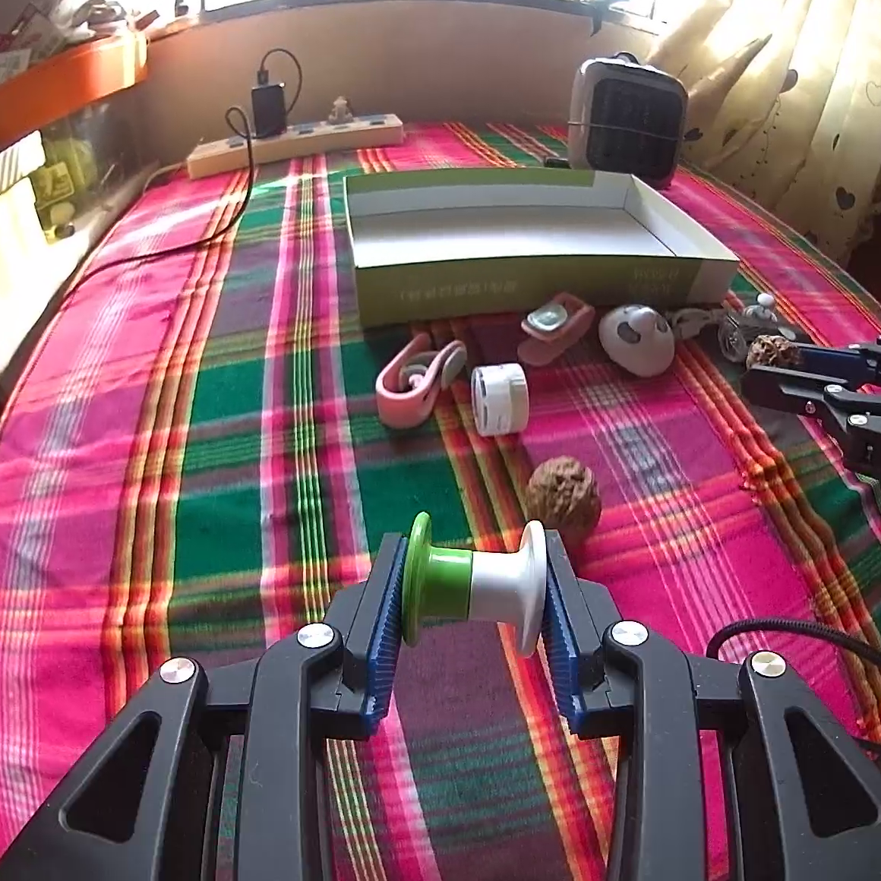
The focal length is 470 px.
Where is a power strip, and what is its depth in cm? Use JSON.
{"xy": [364, 131], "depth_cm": 44.7}
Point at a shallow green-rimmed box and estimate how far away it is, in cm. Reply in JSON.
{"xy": [445, 244], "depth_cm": 29.8}
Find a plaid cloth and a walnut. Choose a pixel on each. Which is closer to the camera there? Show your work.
Plaid cloth: pixel (192, 473), depth: about 17.1 cm
Walnut: pixel (559, 497), depth: about 15.0 cm
Depths: 15.0 < 17.1
Answer: walnut
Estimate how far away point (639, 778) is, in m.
0.043
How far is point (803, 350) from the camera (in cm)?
18.5
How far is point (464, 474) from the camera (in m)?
0.182
